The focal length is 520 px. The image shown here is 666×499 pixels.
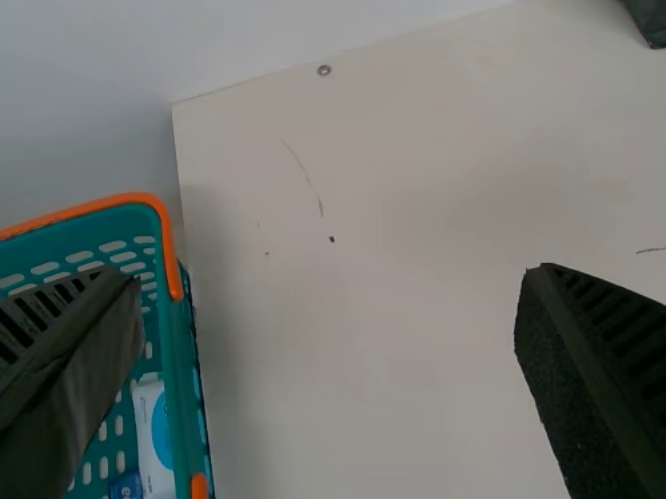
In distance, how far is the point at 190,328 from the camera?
414 mm

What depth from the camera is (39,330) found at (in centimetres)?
9.4

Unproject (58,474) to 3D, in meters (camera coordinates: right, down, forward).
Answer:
(-0.043, 0.035, 0.085)

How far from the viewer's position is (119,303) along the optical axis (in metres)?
0.11

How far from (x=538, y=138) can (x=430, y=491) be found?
0.31m

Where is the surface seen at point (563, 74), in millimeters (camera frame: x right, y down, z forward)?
(226, -172, 490)

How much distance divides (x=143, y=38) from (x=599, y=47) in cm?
44.7

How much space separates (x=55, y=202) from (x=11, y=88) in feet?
0.56

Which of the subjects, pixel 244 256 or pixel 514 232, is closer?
pixel 514 232

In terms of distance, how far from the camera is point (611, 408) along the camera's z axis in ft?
0.24

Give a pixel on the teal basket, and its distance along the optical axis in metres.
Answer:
[180, 362], 0.367 metres

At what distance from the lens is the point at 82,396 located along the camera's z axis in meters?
0.09

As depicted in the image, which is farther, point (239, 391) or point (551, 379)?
point (239, 391)

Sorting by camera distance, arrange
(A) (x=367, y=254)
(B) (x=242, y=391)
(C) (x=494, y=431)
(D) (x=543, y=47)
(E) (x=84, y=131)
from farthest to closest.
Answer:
(E) (x=84, y=131) > (D) (x=543, y=47) > (A) (x=367, y=254) > (B) (x=242, y=391) > (C) (x=494, y=431)

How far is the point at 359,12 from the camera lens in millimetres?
523

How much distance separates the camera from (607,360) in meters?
0.08

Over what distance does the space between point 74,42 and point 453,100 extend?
35.9 cm

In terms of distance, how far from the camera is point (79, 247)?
489 mm
